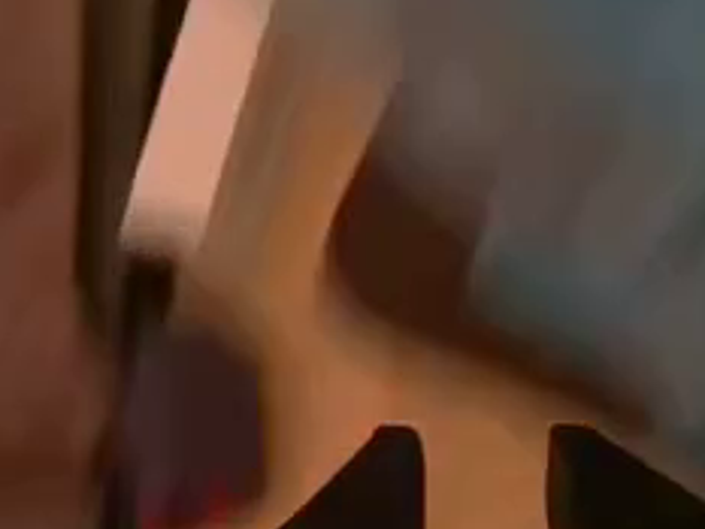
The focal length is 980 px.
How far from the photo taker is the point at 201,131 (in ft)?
1.578

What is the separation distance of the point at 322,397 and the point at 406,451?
38.6 cm

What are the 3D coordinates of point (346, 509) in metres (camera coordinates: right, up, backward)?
(0.000, -0.020, -0.081)

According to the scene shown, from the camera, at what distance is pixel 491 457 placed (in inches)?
17.12

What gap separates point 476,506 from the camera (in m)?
0.434

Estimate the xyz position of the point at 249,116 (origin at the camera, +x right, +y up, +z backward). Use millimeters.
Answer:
(-49, 71, -480)

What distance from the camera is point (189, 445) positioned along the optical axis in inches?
17.84

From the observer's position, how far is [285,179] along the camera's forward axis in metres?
0.513

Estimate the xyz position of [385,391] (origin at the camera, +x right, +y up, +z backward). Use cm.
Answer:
(1.6, -6.0, -46.4)

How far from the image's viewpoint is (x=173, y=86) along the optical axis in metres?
0.494

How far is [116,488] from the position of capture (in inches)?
19.78

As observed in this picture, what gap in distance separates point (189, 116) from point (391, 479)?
16.43 inches

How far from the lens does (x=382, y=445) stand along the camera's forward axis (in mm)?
96

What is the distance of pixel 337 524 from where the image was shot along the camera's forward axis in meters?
0.077
